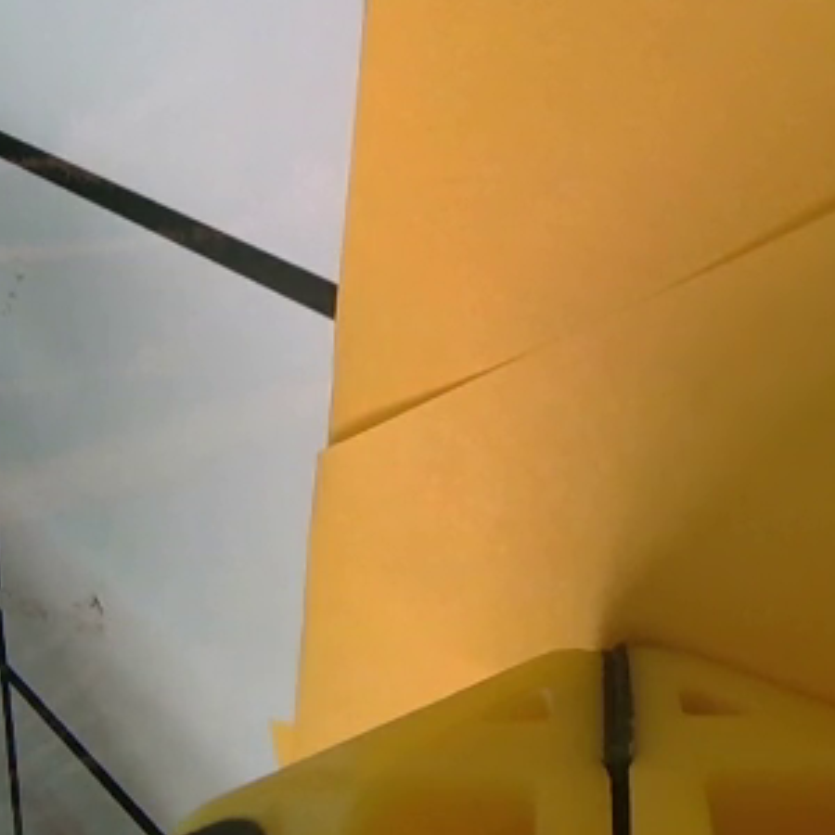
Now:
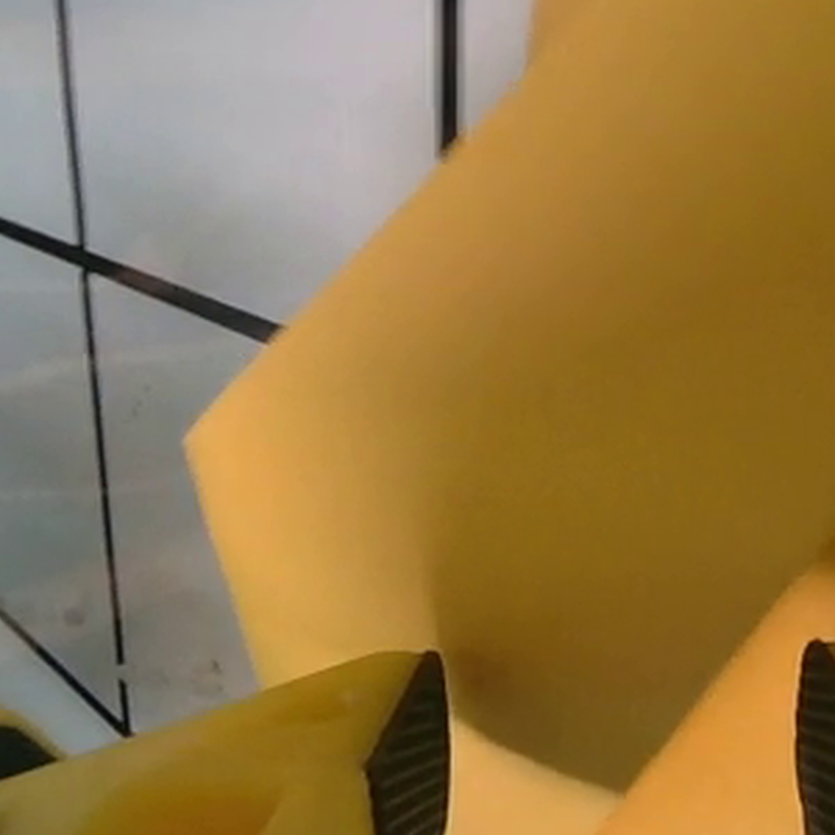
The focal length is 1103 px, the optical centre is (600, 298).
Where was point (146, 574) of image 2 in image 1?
[21, 489]
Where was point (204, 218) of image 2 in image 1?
[86, 70]
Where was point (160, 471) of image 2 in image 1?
[36, 372]
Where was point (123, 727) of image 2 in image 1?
out of view
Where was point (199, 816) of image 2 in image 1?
on the gripper
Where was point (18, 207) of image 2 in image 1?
out of view
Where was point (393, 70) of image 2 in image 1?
out of view
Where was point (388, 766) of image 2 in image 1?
on the gripper
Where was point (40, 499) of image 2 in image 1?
out of view
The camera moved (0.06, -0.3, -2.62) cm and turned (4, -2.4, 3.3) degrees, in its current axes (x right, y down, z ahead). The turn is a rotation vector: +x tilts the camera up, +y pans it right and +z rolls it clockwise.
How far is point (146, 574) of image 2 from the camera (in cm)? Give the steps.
In image 1: (21, 489)
Lens distortion: small
Corrected for the turn = (21, 489) rotated by (-4, 2.4, -3.3) degrees = (84, 596)
Shift in x = 84 − 146 = -62 px
Pixels from centre = 84 − 600 = -516 px
Depth = (focal length × move right − pixels from centre × move ahead) / shift = (1103 × 0.06 − (-516) × (-2.62)) / (-62) = (66.18 − 1351.92) / (-62) = -1285.74 / (-62) = 20.7 cm
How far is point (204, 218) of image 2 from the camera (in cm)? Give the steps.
In image 1: (86, 70)
Lens distortion: small
Corrected for the turn = (86, 70) rotated by (-4, 2.4, -3.3) degrees = (137, 180)
Shift in x = 137 − 204 = -67 px
Pixels from centre = 137 − 600 = -463 px
Depth = (focal length × move right − pixels from centre × move ahead) / shift = (1103 × 0.06 − (-463) × (-2.62)) / (-67) = (66.18 − 1213.06) / (-67) = -1146.88 / (-67) = 17.1 cm
